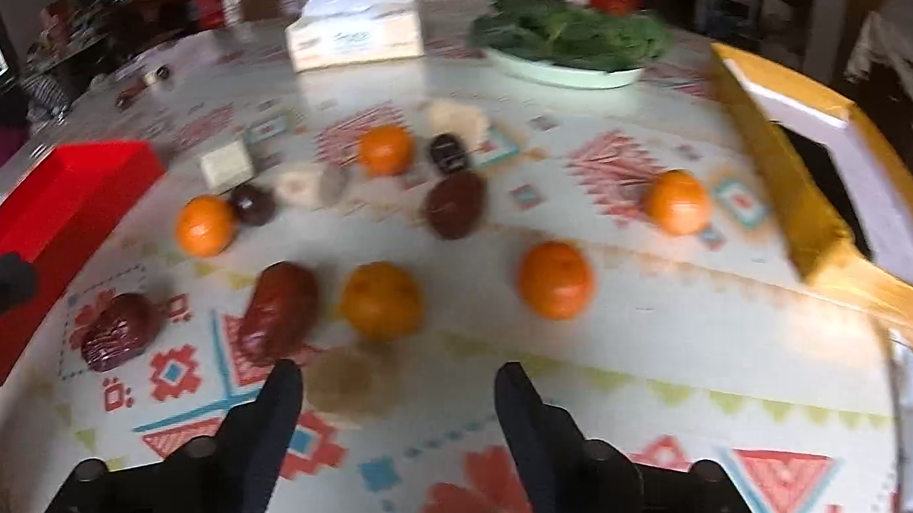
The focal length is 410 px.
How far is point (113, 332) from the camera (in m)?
0.172
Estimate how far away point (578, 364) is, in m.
0.152
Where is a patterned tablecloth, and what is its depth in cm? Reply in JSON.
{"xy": [469, 468], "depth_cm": 13.2}
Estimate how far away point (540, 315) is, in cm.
16.0
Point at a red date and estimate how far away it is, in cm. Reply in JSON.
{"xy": [278, 311], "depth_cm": 16.2}
